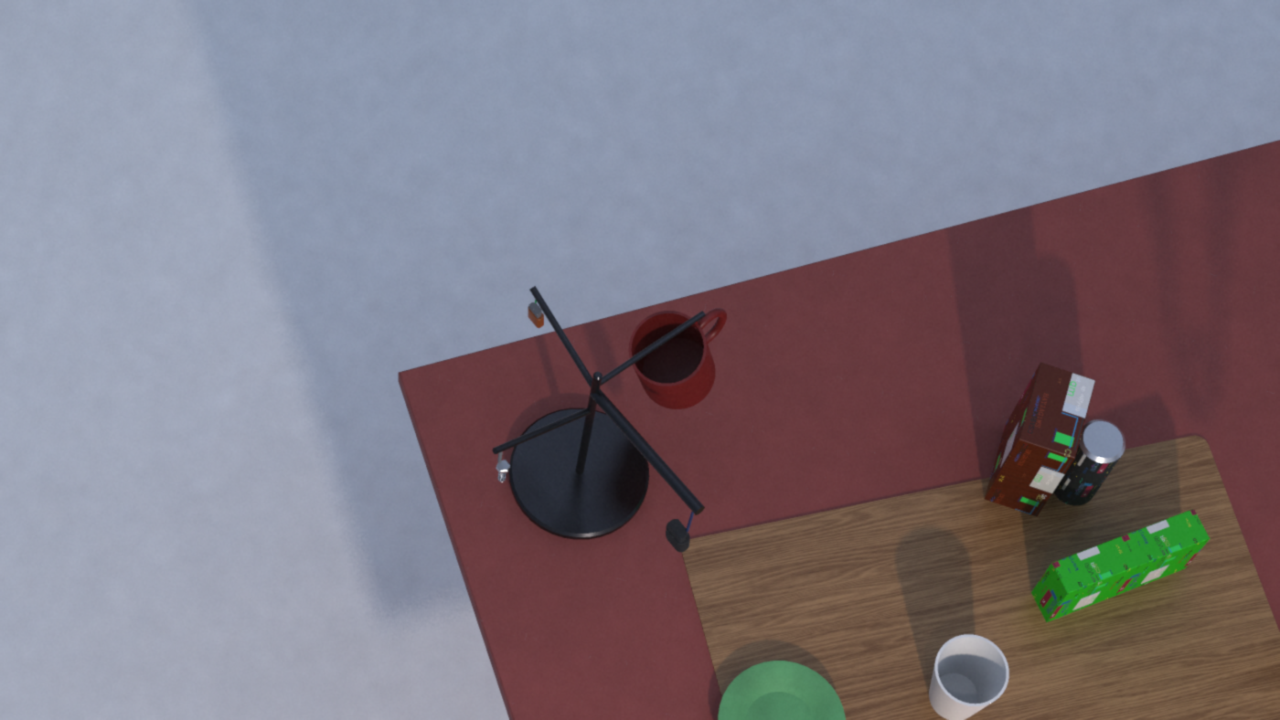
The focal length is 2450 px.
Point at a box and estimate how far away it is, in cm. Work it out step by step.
Pixel: (1119, 565)
Edges: (1034, 598), (1205, 531)
Apparent size = √((1205 − 1034)² + (598 − 531)²) = 184 px
Actual size ≈ 20.3 cm
Distance = focal length × actual size ÷ apparent size = 2450 × 20.3 ÷ 184 = 270.3 cm
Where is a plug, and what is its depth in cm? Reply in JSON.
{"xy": [536, 314], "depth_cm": 258.3}
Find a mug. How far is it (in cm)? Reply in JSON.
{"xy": [677, 358], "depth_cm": 272.4}
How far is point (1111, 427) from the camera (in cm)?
272.7
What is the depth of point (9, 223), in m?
3.857
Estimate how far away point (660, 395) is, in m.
2.657
